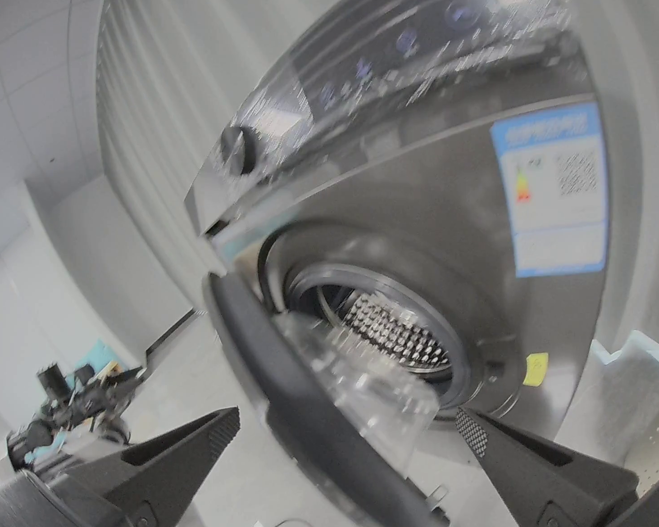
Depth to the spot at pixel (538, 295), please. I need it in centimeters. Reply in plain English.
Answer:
The spot at pixel (538, 295) has a depth from the camera of 14.0 cm.
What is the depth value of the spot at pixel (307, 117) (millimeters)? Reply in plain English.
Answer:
The distance from the camera to the spot at pixel (307, 117) is 171 mm.
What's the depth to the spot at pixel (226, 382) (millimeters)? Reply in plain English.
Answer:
The estimated depth of the spot at pixel (226, 382) from the camera is 1338 mm.
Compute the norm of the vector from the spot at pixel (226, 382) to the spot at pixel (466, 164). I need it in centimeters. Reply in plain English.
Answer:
The Euclidean distance from the spot at pixel (226, 382) to the spot at pixel (466, 164) measures 164.7 cm.
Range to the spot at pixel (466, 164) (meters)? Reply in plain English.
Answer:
Looking through the camera, the spot at pixel (466, 164) is about 0.131 m away.
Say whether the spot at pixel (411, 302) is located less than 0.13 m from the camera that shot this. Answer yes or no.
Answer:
no
